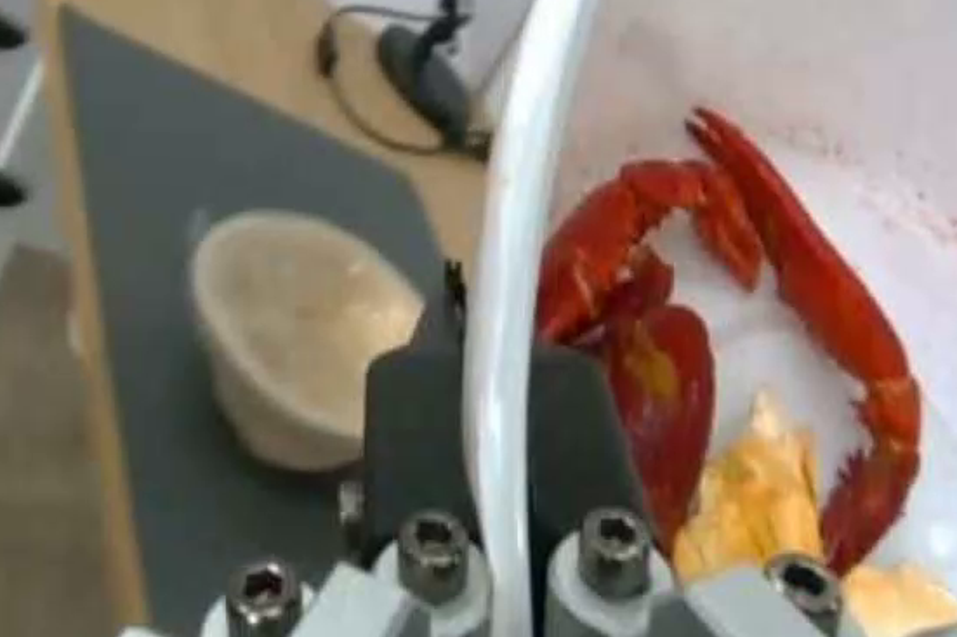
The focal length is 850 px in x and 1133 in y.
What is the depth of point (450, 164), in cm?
102.5
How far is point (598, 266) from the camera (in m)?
0.163
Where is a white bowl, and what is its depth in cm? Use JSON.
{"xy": [297, 299], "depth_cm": 60.2}
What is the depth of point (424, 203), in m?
0.921
